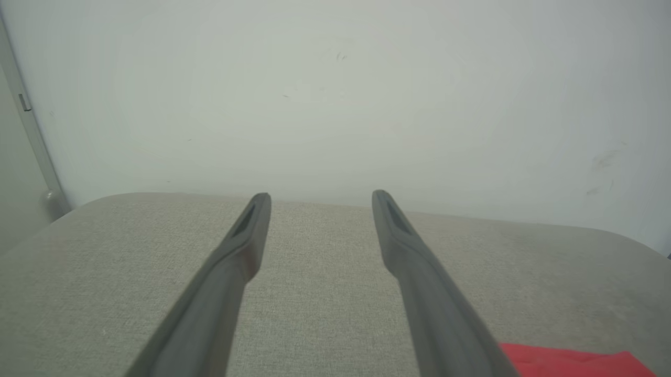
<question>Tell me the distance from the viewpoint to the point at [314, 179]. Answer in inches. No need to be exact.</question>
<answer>~25 inches.</answer>
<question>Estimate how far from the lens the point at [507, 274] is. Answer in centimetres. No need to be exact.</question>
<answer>~34 centimetres.</answer>
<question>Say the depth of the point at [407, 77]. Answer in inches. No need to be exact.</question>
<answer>~22 inches.</answer>
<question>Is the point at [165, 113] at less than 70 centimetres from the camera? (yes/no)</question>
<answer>Yes.</answer>
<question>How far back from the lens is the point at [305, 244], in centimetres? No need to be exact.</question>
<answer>~36 centimetres.</answer>
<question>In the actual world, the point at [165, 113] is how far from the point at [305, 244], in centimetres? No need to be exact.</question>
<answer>~45 centimetres.</answer>
